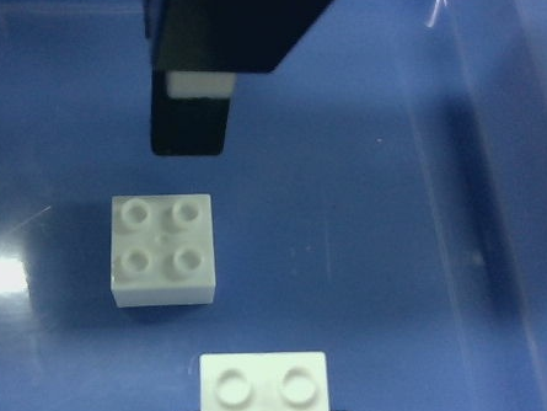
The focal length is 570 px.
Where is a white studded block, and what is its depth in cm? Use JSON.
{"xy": [161, 233], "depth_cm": 18.0}
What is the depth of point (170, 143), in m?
0.160
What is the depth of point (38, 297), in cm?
19.1
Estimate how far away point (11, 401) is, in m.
0.178
